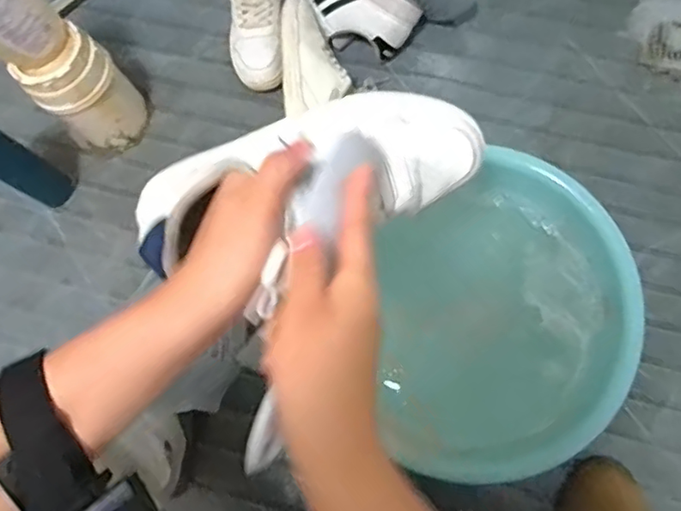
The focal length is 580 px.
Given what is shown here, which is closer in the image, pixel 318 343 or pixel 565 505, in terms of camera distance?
pixel 318 343

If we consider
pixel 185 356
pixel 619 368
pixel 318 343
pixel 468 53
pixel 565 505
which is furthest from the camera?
pixel 468 53

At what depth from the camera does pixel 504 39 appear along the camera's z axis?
0.882 metres

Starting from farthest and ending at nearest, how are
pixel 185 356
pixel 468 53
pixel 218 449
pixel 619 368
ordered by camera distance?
pixel 468 53 > pixel 218 449 > pixel 619 368 > pixel 185 356

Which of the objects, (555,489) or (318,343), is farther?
(555,489)

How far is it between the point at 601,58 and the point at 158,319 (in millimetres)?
802

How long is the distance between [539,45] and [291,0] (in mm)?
390

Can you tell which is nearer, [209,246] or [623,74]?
[209,246]

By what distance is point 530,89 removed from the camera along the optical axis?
0.855 meters

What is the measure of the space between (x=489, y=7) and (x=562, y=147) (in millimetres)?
263

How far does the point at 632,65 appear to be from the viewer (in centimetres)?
83.5

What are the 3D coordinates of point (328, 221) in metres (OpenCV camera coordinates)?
(-0.007, -0.020, 0.335)

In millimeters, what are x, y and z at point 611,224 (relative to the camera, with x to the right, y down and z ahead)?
(305, -35, 632)

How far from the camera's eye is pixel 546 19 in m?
0.879

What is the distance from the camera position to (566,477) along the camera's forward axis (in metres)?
0.713

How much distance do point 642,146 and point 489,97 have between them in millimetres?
232

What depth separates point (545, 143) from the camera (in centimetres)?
82.9

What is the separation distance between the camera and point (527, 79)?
0.861 meters

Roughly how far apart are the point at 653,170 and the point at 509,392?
1.252 ft

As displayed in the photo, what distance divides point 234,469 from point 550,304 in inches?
18.14

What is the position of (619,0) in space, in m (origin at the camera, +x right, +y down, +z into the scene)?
(0.435, -0.397, 0.854)

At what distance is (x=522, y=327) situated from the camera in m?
0.724

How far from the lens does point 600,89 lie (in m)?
0.839
